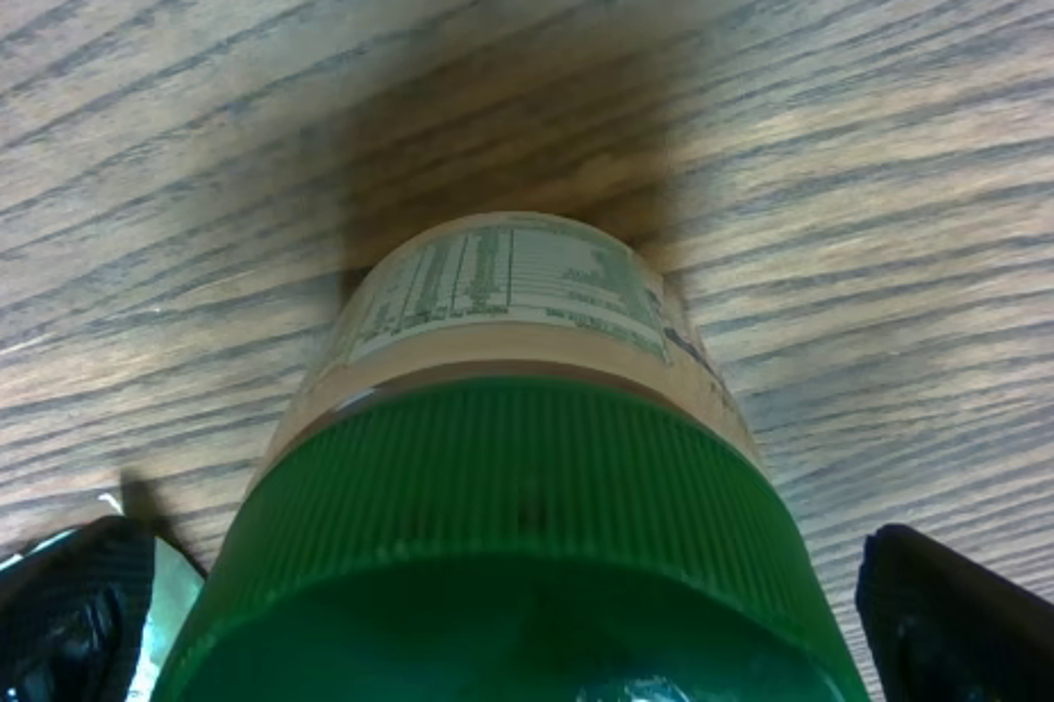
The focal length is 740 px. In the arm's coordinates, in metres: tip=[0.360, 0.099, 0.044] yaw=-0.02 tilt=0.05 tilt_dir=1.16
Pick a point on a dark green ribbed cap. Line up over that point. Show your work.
Dark green ribbed cap: at (514, 541)
Spot straight below the gripper: (507, 375)
Gap right in the picture ≈ 0.001 m
Gap up in the picture ≈ 0.024 m (measured in the arm's xy plane; from this camera angle, the point appears below the landing spot)
Picture right, in the arm's axes = (cos(yaw), sin(yaw)) = (cos(-0.02), sin(-0.02)) = (1.000, -0.020)
Picture up, in the arm's axes = (-sin(yaw), cos(yaw)) = (0.020, 1.000)
Move = gap right × picture right + gap up × picture up = 0.001 × (1.000, -0.020) + 0.024 × (0.020, 1.000) = (0.001, 0.024) m
Goal = tip + move = (0.360, 0.099) + (0.001, 0.024) = (0.361, 0.123) m
Distance to move = √(0.001² + 0.024²) = 0.024 m
Lined up before the move (within 0.02 m)? 0.024 ≥ 0.02, so no
